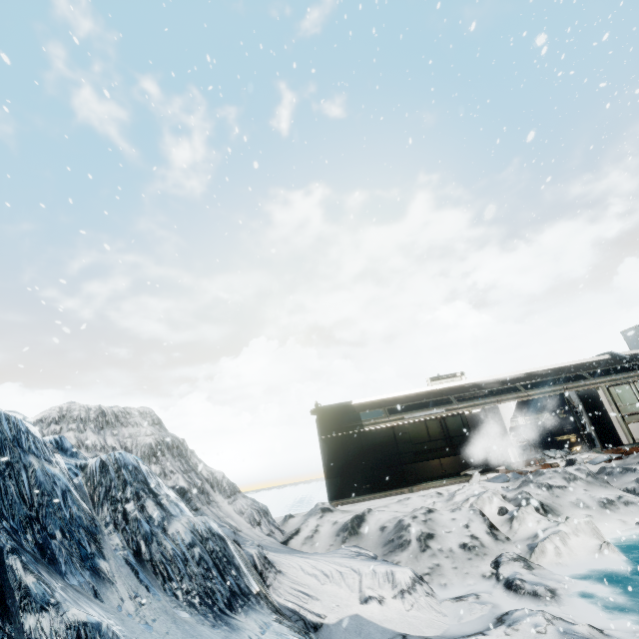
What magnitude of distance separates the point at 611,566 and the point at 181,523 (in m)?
9.08

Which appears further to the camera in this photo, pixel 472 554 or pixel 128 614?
pixel 472 554

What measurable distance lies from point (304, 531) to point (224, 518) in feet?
9.13

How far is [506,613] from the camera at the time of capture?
550cm

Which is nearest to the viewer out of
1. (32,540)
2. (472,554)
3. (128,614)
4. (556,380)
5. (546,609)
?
(128,614)

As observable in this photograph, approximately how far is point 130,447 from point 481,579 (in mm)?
9725

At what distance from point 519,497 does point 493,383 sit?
31.4ft

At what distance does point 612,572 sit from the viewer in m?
6.86

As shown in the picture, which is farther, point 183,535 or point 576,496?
point 576,496

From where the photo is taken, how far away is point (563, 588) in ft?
20.4

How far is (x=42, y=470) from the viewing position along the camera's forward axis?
5332 mm

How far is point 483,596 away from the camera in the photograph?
6.42 meters

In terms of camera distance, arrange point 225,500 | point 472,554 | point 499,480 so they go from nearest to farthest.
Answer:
1. point 472,554
2. point 225,500
3. point 499,480

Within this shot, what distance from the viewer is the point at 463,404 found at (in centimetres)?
1627

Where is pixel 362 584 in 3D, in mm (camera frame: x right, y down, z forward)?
(916, 5591, 6738)

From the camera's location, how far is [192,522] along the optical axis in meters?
5.62

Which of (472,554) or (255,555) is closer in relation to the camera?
(255,555)

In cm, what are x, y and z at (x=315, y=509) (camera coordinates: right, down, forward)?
(-17, 703, 1180)

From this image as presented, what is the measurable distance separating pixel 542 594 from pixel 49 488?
8.90m

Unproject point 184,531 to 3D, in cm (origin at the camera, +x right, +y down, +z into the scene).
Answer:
(-225, 353, 532)

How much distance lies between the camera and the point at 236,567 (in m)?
5.19

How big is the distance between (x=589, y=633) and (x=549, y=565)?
9.94 ft

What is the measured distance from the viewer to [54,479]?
531 centimetres
